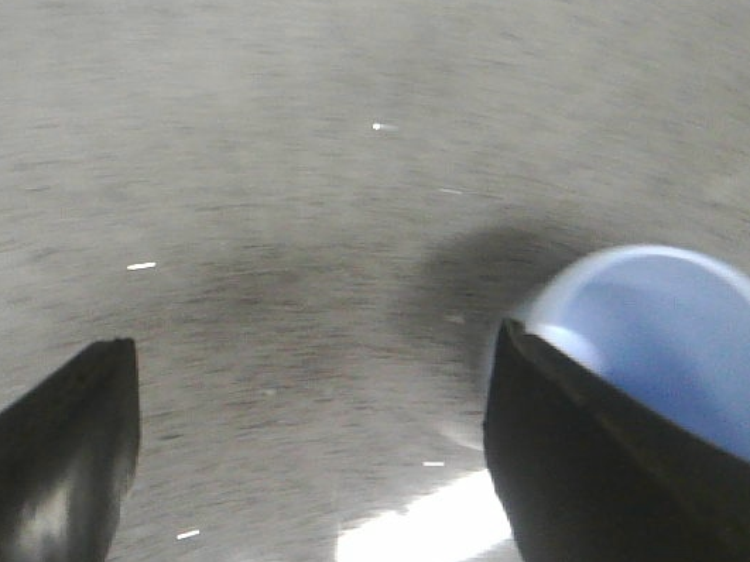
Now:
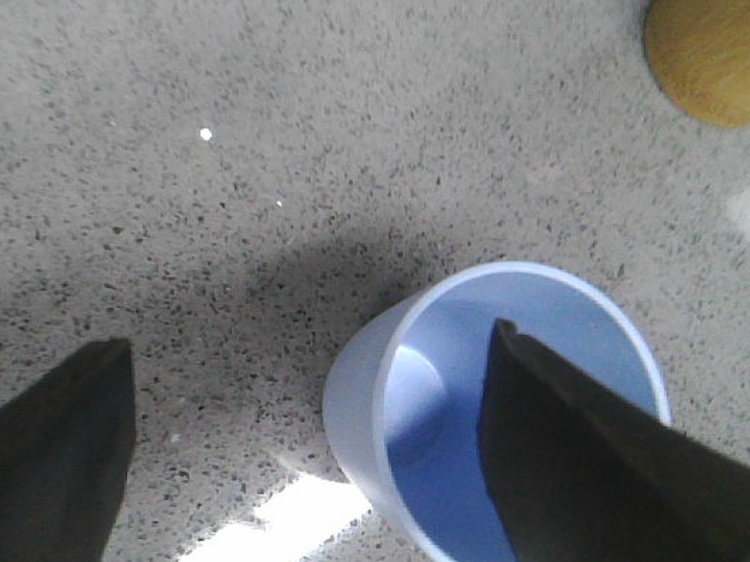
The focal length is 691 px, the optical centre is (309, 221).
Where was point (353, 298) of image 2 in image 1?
[514, 282]
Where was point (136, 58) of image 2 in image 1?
[327, 61]
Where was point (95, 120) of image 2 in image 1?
[291, 114]
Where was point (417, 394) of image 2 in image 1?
hidden
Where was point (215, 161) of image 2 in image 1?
[391, 152]
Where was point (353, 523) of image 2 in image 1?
hidden
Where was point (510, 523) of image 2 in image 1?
on the gripper
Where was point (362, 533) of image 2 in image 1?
hidden
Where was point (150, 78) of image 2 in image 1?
[338, 78]
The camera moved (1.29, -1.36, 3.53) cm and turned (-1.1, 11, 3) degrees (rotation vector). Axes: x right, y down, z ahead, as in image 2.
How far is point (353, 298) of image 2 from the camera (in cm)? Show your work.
Same point in image 1: (514, 282)
Lens distortion: small
Without the rotation = (514, 282) rotated by (1.1, -11, -3) degrees = (378, 260)
Parallax in y = 260 − 298 = -38 px
Pixels from centre = 260 − 221 = 39 px
Depth = (focal length × move down − pixels from centre × move ahead) ÷ parallax = (691 × (-1.36) − 39 × 3.53) ÷ (-38) = (-939.76 − 137.67) ÷ (-38) = -1077.43 ÷ (-38) = 28.4 cm
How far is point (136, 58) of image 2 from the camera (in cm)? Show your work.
Same point in image 1: (327, 61)
Lens distortion: small
Without the rotation = (327, 61) rotated by (1.1, -11, -3) degrees = (184, 47)
Parallax in x = 184 − 136 = 48 px
Pixels from centre = 184 − 309 = -125 px
Depth = (focal length × move right − pixels from centre × move ahead) ÷ parallax = (691 × 1.29 − (-125) × 3.53) ÷ 48 = (891.39 − (-441.25)) ÷ 48 = 1332.64 ÷ 48 = 27.8 cm
